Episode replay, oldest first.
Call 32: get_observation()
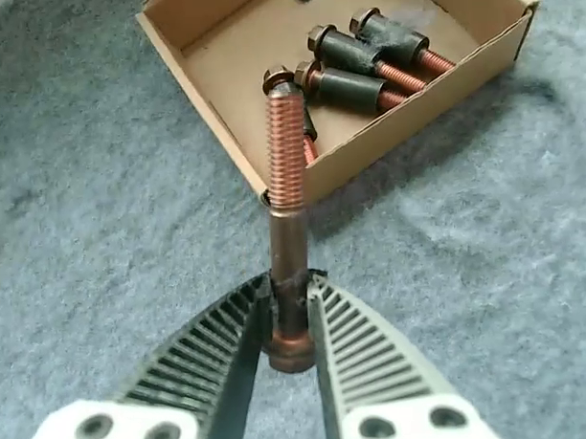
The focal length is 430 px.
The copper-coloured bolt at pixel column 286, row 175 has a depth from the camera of 10.8 centimeters.
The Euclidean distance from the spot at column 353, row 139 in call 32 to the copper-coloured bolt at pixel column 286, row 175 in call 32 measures 9.7 centimeters.
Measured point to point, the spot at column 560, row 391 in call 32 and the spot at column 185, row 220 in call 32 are 19.5 centimeters apart.
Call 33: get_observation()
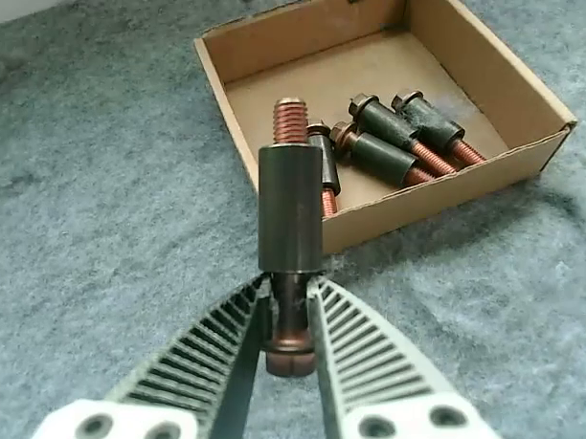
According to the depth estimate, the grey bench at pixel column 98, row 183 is 27.4 centimeters from the camera.
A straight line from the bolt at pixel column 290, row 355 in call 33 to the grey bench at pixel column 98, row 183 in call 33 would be 20.8 centimeters long.
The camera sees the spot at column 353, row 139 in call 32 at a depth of 19.7 centimeters.
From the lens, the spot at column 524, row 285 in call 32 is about 18.9 centimeters away.
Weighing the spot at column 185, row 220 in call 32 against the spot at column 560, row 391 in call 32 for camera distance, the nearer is the spot at column 560, row 391 in call 32.
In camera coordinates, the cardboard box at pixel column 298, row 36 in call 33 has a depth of 30.7 centimeters.
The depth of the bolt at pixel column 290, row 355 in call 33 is 11.8 centimeters.
